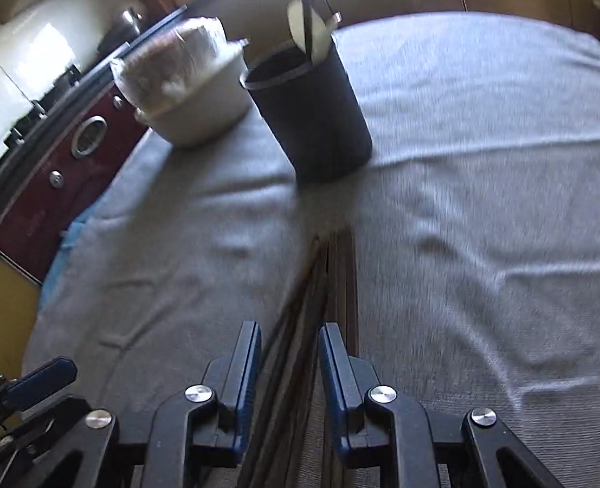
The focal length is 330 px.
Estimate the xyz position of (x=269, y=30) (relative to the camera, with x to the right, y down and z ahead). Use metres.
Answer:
(-0.095, -0.707, 0.935)

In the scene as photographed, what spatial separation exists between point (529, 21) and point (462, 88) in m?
0.24

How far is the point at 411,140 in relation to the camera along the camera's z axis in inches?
10.52

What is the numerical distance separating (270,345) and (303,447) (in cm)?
7.1

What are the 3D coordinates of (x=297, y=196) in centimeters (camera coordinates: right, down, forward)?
(-0.2, -4.1, 28.3)

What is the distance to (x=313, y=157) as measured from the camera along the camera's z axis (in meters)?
0.26

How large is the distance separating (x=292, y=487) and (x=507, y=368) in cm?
13.0

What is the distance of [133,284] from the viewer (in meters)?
0.31

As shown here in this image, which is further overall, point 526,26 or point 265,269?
point 526,26

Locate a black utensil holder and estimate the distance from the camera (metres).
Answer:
[313, 116], 0.228 metres

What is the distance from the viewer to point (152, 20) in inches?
47.49

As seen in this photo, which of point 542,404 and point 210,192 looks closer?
point 542,404

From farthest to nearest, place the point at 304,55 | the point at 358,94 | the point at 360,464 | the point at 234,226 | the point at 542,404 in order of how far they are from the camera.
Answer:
the point at 358,94 > the point at 234,226 > the point at 304,55 > the point at 542,404 > the point at 360,464

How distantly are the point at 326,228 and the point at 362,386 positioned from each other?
172 mm

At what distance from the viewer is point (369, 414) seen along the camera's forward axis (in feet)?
0.24

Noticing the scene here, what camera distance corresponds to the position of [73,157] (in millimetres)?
514

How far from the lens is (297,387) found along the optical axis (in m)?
0.18

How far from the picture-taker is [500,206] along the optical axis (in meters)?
0.19
